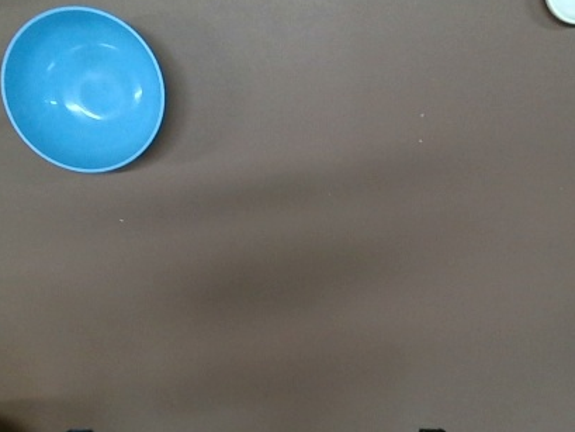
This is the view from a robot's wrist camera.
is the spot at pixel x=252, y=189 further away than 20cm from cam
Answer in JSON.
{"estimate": true}
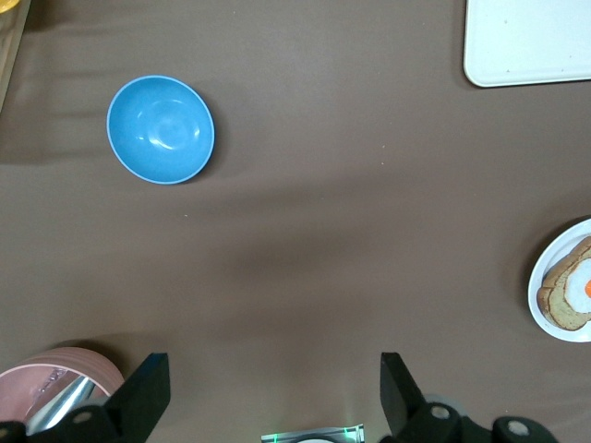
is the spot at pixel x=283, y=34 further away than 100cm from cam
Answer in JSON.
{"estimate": false}
